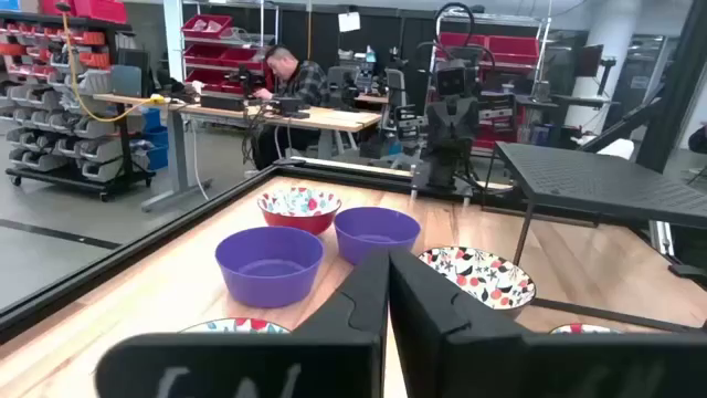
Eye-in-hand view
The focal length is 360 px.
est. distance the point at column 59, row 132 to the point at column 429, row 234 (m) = 3.1
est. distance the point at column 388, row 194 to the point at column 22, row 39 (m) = 3.2
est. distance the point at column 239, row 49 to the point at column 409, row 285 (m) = 3.5
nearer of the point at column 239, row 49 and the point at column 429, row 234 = point at column 429, row 234
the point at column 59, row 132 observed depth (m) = 2.6
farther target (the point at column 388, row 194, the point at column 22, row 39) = point at column 22, row 39
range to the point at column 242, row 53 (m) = 3.1
